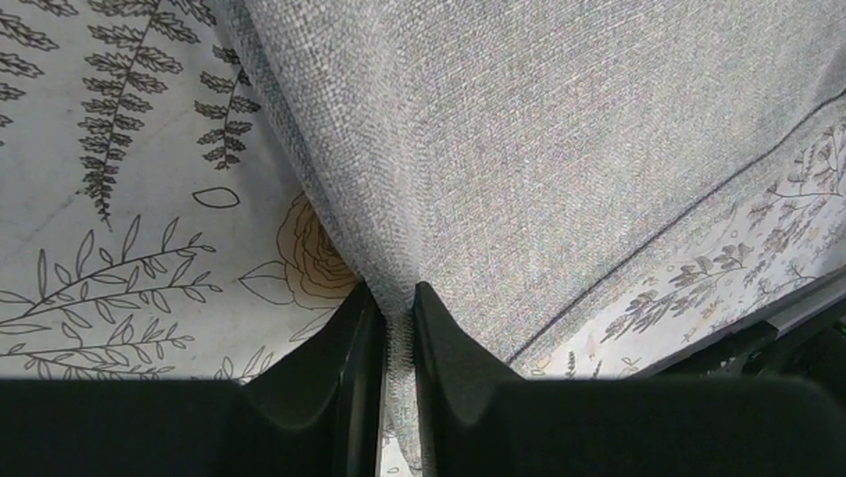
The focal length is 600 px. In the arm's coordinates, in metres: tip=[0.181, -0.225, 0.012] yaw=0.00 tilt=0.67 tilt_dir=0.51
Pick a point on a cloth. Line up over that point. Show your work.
Cloth: at (553, 52)
Spot straight below the gripper: (384, 278)
Gap right in the image ≈ 0.048 m
Gap up in the image ≈ 0.051 m
Image right, in the arm's axes = (cos(yaw), sin(yaw)) = (cos(0.00), sin(0.00)) = (1.000, 0.000)
Image up, in the arm's axes = (-sin(yaw), cos(yaw)) = (0.000, 1.000)
Move = gap right × image right + gap up × image up = 0.048 × (1.000, 0.000) + 0.051 × (0.000, 1.000) = (0.048, 0.051) m
New position = tip + move = (0.181, -0.225) + (0.048, 0.051) = (0.229, -0.174) m
Distance to move = √(0.048² + 0.051²) = 0.070 m
Lined up before the move (within 0.02 m)? 0.070 ≥ 0.02, so no
